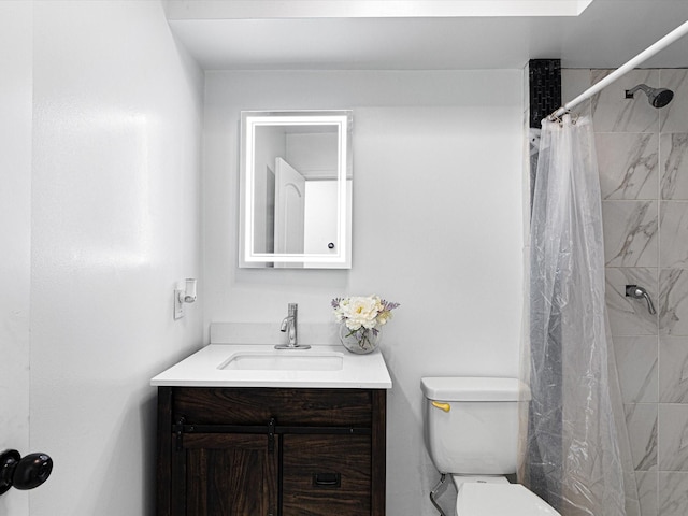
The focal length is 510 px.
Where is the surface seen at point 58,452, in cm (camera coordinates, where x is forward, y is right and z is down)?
(112, -63, 43)

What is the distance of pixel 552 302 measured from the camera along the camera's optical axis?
1850 millimetres

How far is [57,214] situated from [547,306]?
1.59 metres

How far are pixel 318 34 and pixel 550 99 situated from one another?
3.30 feet

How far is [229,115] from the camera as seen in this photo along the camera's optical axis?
7.39ft

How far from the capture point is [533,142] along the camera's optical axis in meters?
2.06

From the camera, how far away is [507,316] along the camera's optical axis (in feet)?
7.27

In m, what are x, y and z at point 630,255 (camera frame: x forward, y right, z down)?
(2.17, 1.23, -0.01)

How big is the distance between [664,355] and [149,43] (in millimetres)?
2353

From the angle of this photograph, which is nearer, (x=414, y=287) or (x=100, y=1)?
(x=100, y=1)

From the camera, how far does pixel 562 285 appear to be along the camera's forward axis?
71.5 inches

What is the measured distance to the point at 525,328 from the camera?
1.97m

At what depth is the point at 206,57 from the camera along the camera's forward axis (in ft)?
6.94

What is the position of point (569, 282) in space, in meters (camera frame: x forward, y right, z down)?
(1.80, 0.80, 0.09)

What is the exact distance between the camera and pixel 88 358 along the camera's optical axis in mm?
1251

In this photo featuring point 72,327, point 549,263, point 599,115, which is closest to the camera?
point 72,327

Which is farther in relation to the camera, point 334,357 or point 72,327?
point 334,357

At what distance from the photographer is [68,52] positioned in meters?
1.15

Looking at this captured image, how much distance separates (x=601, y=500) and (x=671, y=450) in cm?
67

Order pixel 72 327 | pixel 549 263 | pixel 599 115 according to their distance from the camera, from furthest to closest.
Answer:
pixel 599 115 > pixel 549 263 > pixel 72 327

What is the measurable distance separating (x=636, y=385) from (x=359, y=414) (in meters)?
1.34

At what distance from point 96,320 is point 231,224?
103 centimetres
